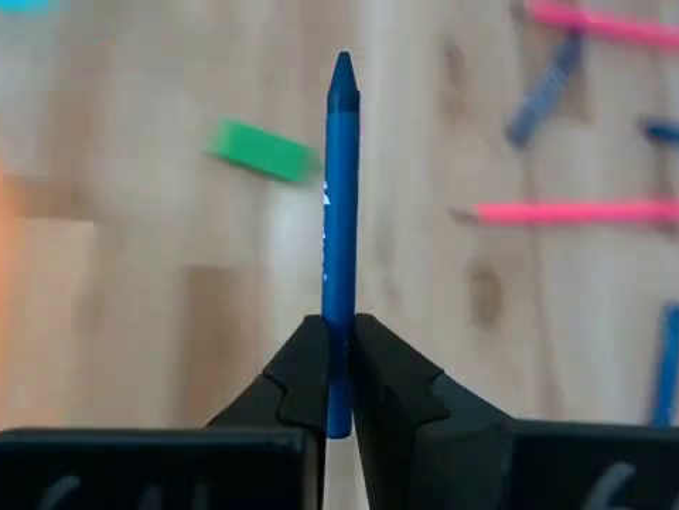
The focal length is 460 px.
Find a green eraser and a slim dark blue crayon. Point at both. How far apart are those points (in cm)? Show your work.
Green eraser: at (248, 146), depth ≈ 23.4 cm
Slim dark blue crayon: at (343, 121), depth ≈ 9.2 cm
Gap across the image ≈ 4.6 cm
Depth gap = 23.4 − 9.2 = 14.2 cm
Distance = √(gap across the image² + depth gap²) = √(4.6² + 14.2²) = 14.9 cm
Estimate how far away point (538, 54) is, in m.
0.27
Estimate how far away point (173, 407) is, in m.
0.21
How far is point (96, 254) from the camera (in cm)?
22.1
